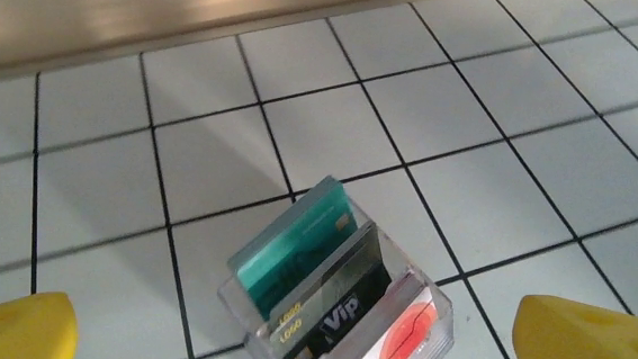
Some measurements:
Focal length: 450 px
**Question:** If the red-pink card at <391, 356> were in the middle of the frame, which direction, left or right, would the camera turn to put the teal card at <295, 241> there instead?
**Answer:** Left.

**Question:** If a detector's box for the red-pink card at <391, 356> landed squarely on the teal card at <295, 241>, is the box displaced to the right or left of where it belongs?
**Answer:** Left.

